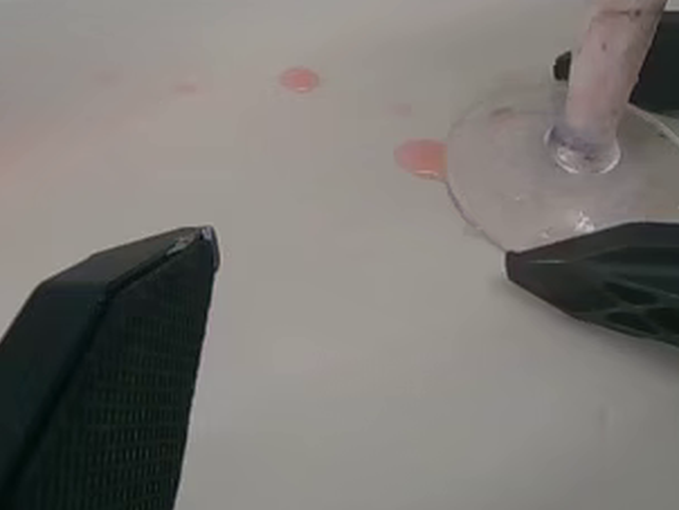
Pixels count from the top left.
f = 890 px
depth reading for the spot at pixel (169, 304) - 90 millimeters
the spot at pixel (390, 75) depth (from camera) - 242 millimeters
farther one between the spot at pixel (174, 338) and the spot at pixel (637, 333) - the spot at pixel (637, 333)
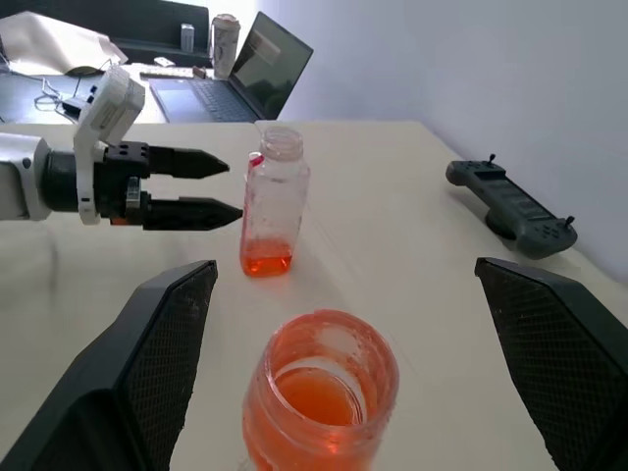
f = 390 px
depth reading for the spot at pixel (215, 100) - 1115 millimeters
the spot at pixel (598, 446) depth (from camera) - 62 millimeters
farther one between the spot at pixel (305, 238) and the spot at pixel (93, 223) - the spot at pixel (305, 238)
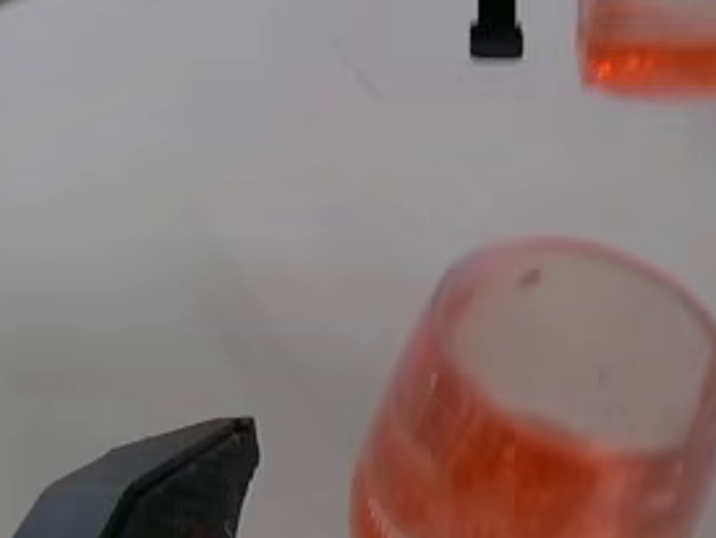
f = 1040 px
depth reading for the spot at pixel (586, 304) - 199 millimeters
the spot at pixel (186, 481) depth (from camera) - 87 millimeters
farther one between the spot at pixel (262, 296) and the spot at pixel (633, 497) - the spot at pixel (262, 296)
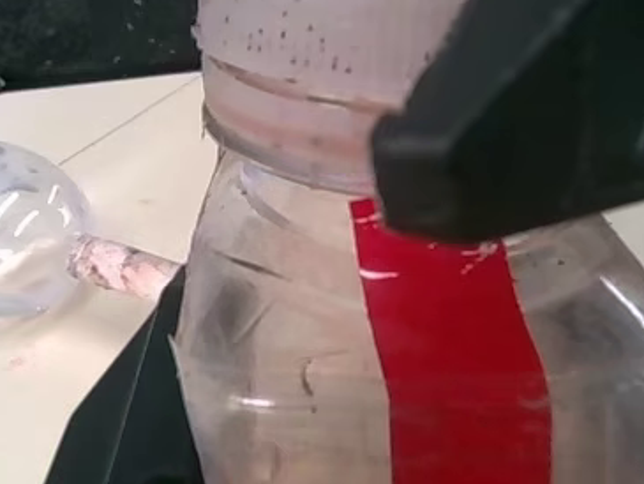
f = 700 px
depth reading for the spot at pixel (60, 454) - 62 millimeters
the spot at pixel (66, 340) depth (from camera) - 269 millimeters
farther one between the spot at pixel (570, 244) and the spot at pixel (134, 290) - the spot at pixel (134, 290)
